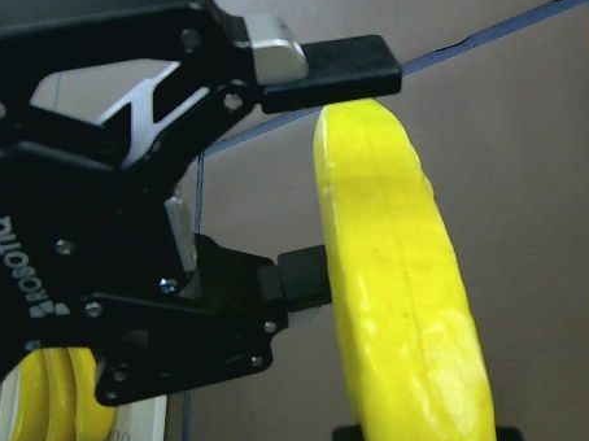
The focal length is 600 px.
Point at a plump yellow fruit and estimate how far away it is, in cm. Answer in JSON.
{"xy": [413, 358], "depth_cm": 12.1}
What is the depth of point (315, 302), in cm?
21.1
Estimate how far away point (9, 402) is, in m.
0.76
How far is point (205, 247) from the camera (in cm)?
21.4
